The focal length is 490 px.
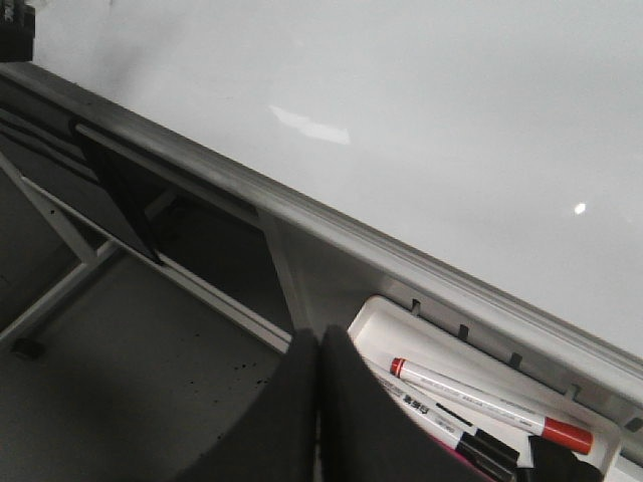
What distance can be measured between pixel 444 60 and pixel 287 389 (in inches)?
8.08

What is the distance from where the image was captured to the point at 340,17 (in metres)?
0.271

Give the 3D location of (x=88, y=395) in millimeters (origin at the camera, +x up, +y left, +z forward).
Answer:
(-386, 555, 1165)

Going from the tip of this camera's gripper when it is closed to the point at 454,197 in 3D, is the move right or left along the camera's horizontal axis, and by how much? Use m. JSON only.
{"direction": "right", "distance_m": 0.064}

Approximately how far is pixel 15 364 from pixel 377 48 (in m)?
1.328

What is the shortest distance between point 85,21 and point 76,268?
1.049 m

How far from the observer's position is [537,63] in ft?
0.735

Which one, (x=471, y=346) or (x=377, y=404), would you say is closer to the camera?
(x=377, y=404)

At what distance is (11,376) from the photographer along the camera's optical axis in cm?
121.6

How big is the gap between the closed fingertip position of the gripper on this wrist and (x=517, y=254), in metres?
0.151

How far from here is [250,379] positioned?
1138mm

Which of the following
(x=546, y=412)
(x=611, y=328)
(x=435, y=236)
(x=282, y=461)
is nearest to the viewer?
(x=282, y=461)

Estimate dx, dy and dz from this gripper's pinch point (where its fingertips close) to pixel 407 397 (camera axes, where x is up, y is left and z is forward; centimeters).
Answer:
(-8.9, -5.9, 24.2)

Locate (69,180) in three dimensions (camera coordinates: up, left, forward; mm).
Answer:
(75, 380, 738)

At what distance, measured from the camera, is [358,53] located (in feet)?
0.876

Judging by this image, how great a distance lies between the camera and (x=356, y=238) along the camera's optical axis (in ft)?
0.907

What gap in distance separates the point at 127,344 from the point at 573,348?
1.196 metres

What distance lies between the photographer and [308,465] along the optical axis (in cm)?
6.4

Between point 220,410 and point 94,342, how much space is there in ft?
1.279

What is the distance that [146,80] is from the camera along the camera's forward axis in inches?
13.76

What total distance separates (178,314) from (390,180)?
1.105m

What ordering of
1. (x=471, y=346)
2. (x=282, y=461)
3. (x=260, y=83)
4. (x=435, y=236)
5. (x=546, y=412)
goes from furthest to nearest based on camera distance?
(x=471, y=346) > (x=546, y=412) > (x=260, y=83) > (x=435, y=236) > (x=282, y=461)

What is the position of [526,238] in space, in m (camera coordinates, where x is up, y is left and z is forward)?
(-0.004, -0.095, 0.233)

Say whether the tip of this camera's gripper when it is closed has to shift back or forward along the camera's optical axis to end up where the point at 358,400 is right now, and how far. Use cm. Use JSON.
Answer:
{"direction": "back", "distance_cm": 3.6}

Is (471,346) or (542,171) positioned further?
(471,346)

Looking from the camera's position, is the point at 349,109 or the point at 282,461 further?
the point at 349,109

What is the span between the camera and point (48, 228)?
1.167 metres
